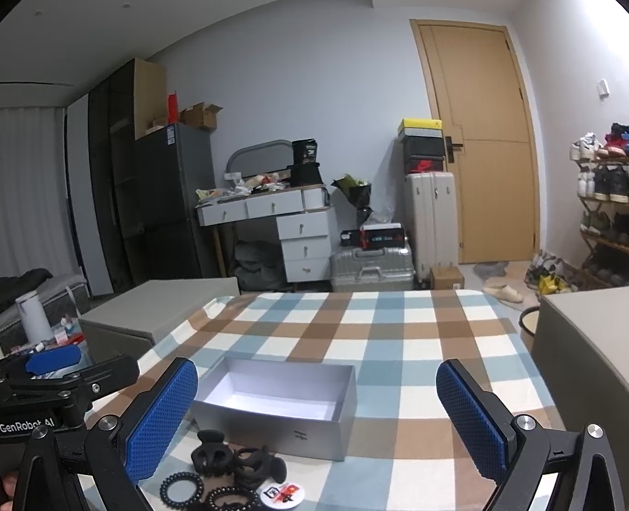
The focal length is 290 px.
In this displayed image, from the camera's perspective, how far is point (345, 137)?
6.834 feet

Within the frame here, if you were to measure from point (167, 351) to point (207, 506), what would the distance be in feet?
1.29

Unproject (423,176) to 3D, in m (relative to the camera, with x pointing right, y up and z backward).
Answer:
(0.640, 0.474, -1.569)

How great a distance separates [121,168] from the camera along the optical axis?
2090mm

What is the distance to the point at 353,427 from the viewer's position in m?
0.29

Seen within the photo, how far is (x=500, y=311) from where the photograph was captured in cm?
48.4

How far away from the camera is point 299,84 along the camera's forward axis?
6.713 ft

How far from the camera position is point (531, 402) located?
0.24m

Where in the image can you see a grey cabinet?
[599,350]

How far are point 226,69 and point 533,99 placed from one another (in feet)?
8.80

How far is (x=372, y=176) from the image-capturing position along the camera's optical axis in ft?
6.95

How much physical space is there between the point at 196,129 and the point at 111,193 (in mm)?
1035

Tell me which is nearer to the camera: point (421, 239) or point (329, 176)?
point (421, 239)

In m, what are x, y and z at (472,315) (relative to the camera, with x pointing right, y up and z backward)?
(0.309, -0.113, -0.492)

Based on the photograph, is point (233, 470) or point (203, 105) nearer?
point (233, 470)

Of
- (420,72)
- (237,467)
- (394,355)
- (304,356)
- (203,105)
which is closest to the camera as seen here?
(237,467)

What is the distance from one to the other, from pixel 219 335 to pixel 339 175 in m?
1.83

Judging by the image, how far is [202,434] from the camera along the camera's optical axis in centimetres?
24.7
